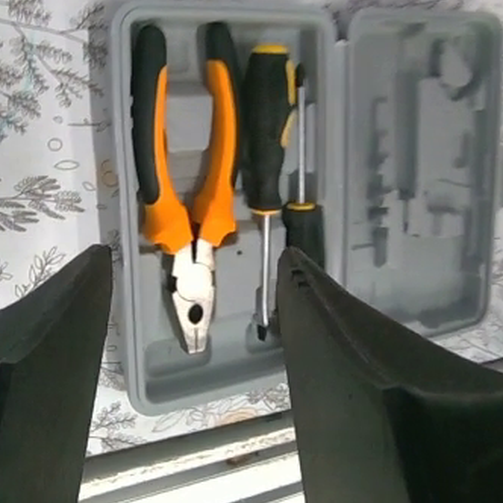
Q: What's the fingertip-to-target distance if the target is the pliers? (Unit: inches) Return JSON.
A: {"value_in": 5.1}
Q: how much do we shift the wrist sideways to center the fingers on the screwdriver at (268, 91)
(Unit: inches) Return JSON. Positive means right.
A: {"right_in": 1.4}
